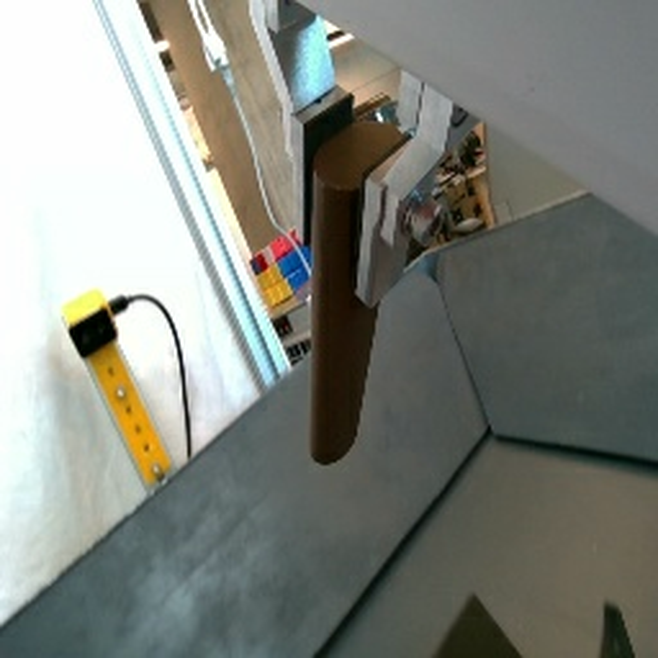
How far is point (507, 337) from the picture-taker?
1.557ft

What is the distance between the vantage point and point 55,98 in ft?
1.66

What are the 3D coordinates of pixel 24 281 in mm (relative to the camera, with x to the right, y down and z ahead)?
(-351, -45, 471)

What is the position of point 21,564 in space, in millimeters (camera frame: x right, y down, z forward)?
(-329, 192, 438)

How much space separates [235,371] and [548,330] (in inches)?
15.47

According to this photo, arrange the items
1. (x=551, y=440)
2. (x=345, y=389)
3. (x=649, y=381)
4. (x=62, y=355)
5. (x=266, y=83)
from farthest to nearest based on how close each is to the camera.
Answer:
(x=266, y=83) → (x=62, y=355) → (x=551, y=440) → (x=649, y=381) → (x=345, y=389)

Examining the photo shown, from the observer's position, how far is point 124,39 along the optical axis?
542 mm

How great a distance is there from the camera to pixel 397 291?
1.943 feet

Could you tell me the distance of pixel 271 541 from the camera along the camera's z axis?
1.322 feet

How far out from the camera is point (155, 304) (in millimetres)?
483

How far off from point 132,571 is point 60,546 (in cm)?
13.9

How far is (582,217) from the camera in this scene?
1.379 feet

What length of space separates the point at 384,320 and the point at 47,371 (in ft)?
1.39

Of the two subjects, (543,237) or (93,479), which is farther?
(93,479)

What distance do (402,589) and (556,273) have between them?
298 millimetres

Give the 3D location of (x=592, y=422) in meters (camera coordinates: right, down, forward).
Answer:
(0.251, 0.063, 0.369)

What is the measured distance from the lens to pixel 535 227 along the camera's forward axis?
1.545 feet

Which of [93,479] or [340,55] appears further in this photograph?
[340,55]

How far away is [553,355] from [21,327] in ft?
1.95

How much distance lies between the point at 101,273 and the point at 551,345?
531 millimetres

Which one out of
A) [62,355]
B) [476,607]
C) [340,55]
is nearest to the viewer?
[476,607]

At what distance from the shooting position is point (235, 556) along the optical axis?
15.55 inches

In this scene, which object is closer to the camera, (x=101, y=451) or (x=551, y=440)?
(x=551, y=440)
